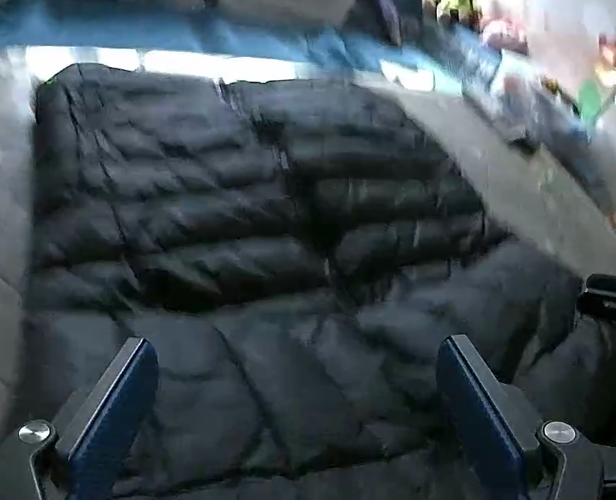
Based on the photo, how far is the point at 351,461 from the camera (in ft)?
0.67

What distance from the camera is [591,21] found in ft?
5.40

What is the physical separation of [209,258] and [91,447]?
0.24 metres

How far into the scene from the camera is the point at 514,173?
72.5 cm

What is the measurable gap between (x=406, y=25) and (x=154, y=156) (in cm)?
233.6

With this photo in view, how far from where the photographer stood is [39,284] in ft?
0.81

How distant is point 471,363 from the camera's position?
0.10 m

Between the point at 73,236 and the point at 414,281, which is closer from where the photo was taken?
the point at 73,236

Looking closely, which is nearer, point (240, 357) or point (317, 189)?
point (240, 357)

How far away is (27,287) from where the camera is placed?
25.1cm

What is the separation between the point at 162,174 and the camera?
34.3 cm

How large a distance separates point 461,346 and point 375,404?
139 millimetres

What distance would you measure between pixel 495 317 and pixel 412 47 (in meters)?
2.32

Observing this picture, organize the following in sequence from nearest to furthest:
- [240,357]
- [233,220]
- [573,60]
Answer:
[240,357]
[233,220]
[573,60]

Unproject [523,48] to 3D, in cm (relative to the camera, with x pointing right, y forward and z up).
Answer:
(115.1, 197.4, 104.0)

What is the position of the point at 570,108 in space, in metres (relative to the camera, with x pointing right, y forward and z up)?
(1.156, 1.629, 0.596)

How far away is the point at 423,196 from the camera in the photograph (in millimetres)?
462

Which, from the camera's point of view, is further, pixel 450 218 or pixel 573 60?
pixel 573 60

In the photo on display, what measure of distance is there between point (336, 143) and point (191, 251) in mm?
209

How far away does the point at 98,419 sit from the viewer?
0.08 metres

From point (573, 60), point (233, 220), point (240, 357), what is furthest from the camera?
point (573, 60)

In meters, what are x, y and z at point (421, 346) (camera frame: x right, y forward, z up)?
(0.069, 0.263, -0.060)

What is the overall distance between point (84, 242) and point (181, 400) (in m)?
0.14
